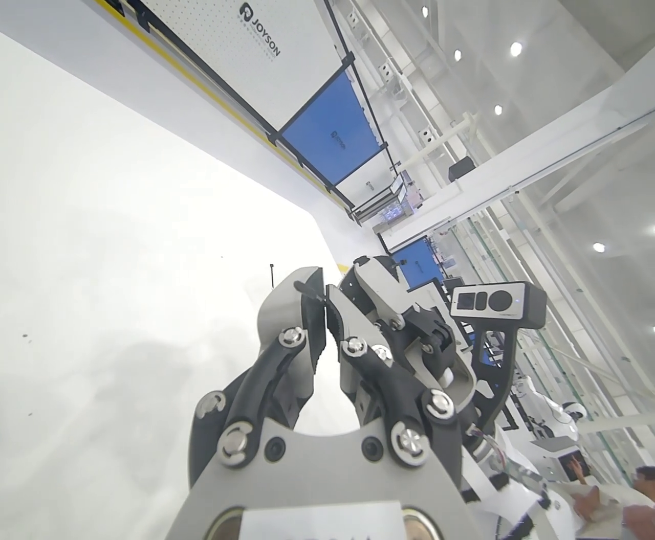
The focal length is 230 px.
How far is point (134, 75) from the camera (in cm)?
123.3
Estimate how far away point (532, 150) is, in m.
2.593
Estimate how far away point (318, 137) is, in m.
2.421
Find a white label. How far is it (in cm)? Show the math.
Location: (369, 520)
Endpoints: (242, 520), (402, 520)
Size in pixels = 402 − 242 = 160 px
Physical size ≈ 3.3 cm
Depth = focal length × physical size / size in pixels = 230 × 3.3 / 160 = 4.7 cm
